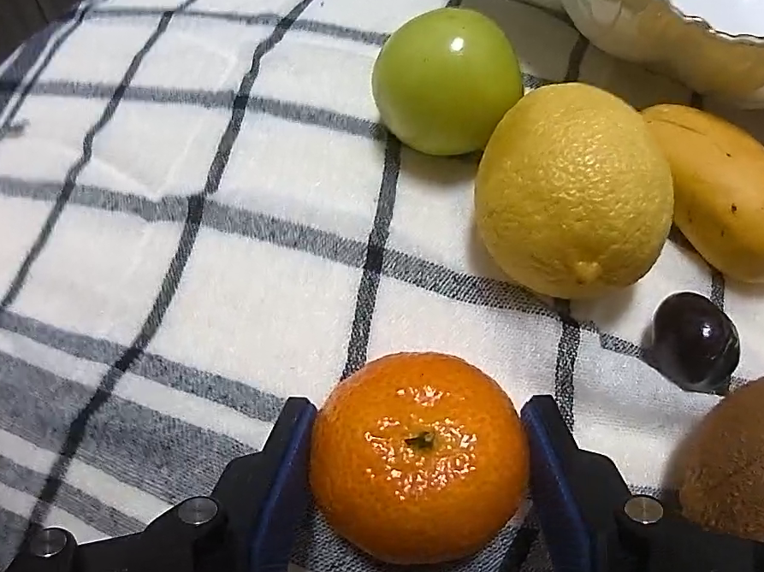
In this photo, the way the lemon must go, left or right, to reach the yellow mango is right.
For horizontal centring in the image, the dark plum has to move to the left.
Pushing the green apple to the orange mandarin moves it, in depth from the camera, closer
Since the green apple won't move, the lemon must go to the left in the image to meet it.
Which way the orange mandarin moves to reach the yellow mango, left or right in the image: right.
the yellow mango is the destination; in depth from the camera, the orange mandarin goes farther
The way the green apple must go, vertically in the frame, to land at the orange mandarin is down.
Considering only the image's vertical axis, the way the yellow mango lies from the green apple is down.
